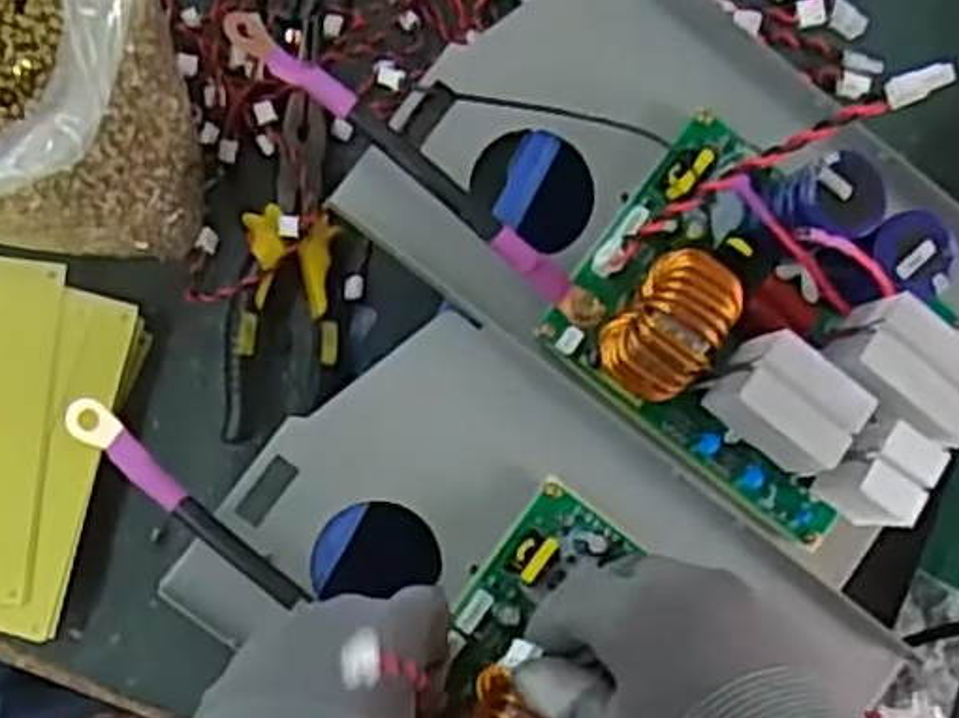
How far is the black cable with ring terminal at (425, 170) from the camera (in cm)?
47.4
